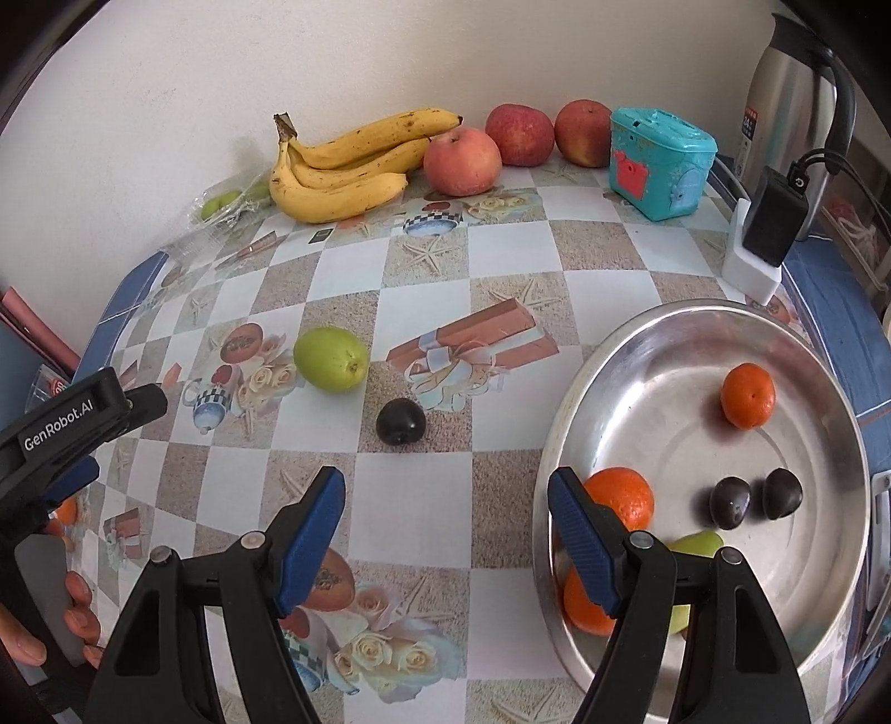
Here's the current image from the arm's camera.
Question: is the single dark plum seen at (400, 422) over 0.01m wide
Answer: Yes

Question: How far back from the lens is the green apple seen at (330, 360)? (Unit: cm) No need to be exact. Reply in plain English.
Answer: The green apple seen at (330, 360) has a depth from the camera of 18cm.

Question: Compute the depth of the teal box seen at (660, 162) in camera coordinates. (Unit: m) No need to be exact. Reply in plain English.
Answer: Relative to the camera, the teal box seen at (660, 162) sits at a depth of 0.18m.

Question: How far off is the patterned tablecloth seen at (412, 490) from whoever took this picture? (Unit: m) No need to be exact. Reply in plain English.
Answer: The patterned tablecloth seen at (412, 490) sits 0.17m from the camera.

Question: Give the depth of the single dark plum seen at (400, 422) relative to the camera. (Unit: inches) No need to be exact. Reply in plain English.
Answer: Measured from the camera, the single dark plum seen at (400, 422) is 7in away.

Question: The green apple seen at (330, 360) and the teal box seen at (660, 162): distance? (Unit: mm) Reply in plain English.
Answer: In the real scene, the green apple seen at (330, 360) and the teal box seen at (660, 162) are separated by 278mm, point to point.

